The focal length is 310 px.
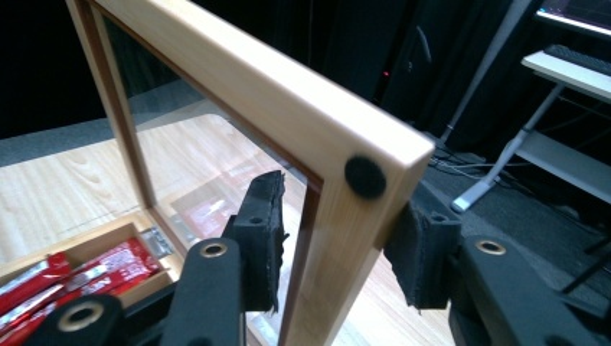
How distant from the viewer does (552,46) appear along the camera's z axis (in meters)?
1.371

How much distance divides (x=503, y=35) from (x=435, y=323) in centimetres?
181.9

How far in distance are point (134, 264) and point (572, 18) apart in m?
1.917

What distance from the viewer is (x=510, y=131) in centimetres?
181.6

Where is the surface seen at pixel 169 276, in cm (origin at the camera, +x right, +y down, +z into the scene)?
(-11.9, 9.1, 27.4)

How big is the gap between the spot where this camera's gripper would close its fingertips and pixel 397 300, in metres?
0.326

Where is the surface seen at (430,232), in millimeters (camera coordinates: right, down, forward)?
(28, 14, 71)

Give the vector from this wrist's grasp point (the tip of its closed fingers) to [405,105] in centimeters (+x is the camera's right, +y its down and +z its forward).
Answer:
(60.6, -41.5, 180.0)

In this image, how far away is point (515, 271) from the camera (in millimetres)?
60

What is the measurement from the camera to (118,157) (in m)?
0.471

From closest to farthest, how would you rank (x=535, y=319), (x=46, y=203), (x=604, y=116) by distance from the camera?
(x=535, y=319)
(x=46, y=203)
(x=604, y=116)

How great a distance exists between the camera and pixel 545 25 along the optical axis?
1.517 meters

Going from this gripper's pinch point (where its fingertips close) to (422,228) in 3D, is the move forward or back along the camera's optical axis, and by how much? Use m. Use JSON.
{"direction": "back", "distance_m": 0.040}

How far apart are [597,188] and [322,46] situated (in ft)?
4.660

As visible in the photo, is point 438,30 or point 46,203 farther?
point 438,30

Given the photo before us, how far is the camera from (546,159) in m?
1.531

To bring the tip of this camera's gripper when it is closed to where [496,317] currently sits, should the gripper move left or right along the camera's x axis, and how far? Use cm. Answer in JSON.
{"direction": "right", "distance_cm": 2.3}

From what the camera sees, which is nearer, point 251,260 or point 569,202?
point 251,260

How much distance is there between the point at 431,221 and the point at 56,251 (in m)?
0.316

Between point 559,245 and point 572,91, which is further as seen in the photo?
point 559,245

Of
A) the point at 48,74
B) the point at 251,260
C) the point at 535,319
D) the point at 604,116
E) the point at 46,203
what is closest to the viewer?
the point at 535,319

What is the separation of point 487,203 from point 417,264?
187.2cm

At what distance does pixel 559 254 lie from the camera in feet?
4.853

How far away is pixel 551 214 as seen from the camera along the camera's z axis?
1723 millimetres

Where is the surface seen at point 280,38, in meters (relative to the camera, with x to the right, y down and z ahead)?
(-0.108, -0.589, 1.367)

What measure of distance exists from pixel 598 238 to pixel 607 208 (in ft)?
0.540

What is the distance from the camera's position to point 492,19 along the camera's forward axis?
64.18 inches
